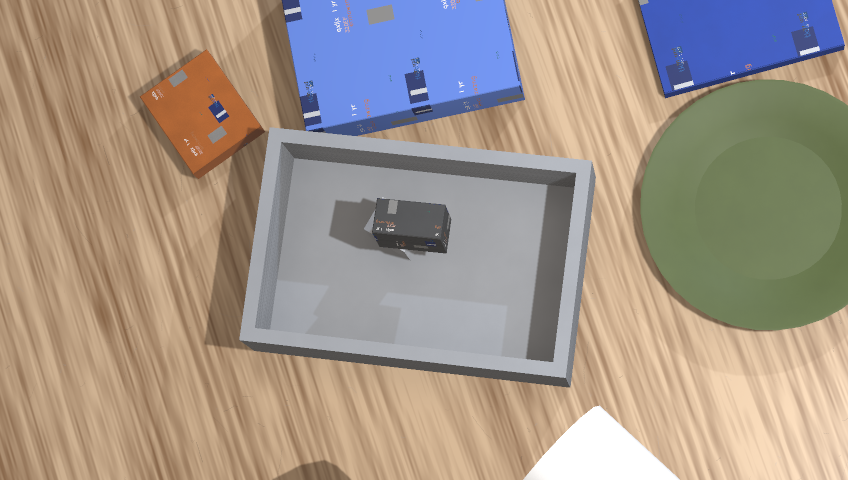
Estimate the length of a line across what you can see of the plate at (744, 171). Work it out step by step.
Actual size ≈ 22.9 cm
Edge pixels: (744, 82), (744, 327)
Size in the image = 327 - 82 = 245 px
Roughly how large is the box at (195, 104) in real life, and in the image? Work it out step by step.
Actual size ≈ 9.7 cm
Edge pixels: (173, 73), (231, 155)
Size in the image = √((231 - 173)² + (155 - 73)²) = 100 px
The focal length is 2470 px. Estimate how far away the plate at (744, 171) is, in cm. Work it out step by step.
Depth = focal length × actual size / size in the image = 2470 × 22.9 / 245 = 230.9 cm
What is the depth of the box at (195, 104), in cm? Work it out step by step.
Depth = focal length × actual size / size in the image = 2470 × 9.7 / 100 = 239.6 cm
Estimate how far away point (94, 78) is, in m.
2.395
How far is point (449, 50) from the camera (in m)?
2.299
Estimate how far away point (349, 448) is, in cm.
230.2
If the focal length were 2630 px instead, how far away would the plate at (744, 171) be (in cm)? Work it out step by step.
Depth = focal length × actual size / size in the image = 2630 × 22.9 / 245 = 245.8 cm
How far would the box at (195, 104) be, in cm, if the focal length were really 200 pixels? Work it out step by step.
Depth = focal length × actual size / size in the image = 200 × 9.7 / 100 = 19.4 cm
